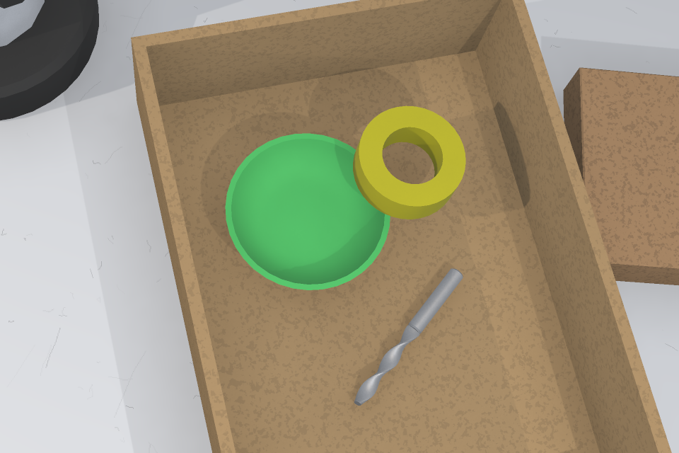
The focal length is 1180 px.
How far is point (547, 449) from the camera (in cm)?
60.6
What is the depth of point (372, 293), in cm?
62.1
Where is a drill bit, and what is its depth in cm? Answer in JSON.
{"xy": [410, 333], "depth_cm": 61.0}
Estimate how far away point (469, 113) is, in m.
0.661
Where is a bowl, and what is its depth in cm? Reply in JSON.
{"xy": [303, 213], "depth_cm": 62.6}
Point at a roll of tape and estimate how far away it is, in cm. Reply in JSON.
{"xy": [422, 136], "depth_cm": 61.9}
